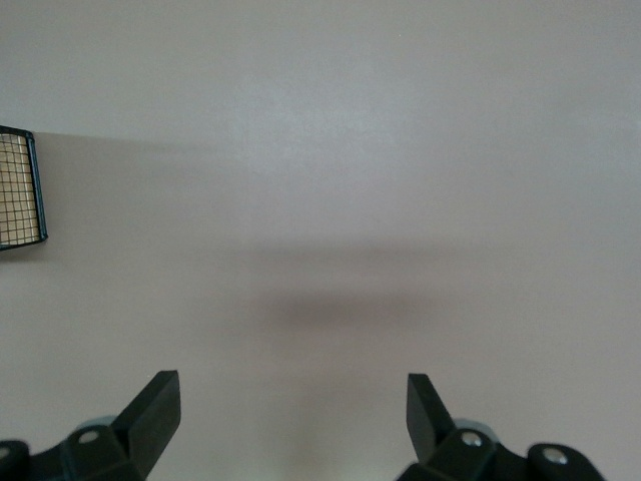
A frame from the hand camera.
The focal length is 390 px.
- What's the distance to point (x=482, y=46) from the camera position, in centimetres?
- 51.7 centimetres
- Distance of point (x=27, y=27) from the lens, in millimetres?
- 521 millimetres
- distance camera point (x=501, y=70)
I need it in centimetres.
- 52.2 centimetres
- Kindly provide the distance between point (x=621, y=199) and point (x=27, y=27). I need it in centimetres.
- 85.7 centimetres
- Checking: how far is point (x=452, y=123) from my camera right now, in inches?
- 21.0 inches
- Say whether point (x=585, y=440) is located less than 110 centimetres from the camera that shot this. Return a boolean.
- True
